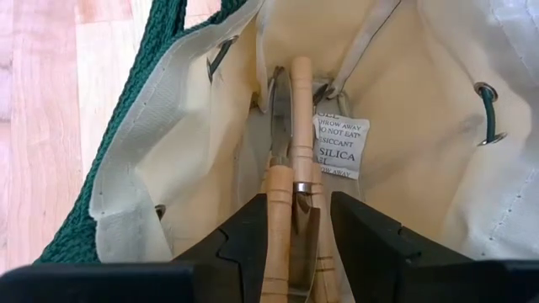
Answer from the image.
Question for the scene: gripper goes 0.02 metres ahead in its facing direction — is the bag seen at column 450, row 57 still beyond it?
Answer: yes
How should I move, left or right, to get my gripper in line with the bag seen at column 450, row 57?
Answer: Hmm, right.
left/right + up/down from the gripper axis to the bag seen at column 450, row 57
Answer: Shift 0.077 metres right and 0.055 metres up.
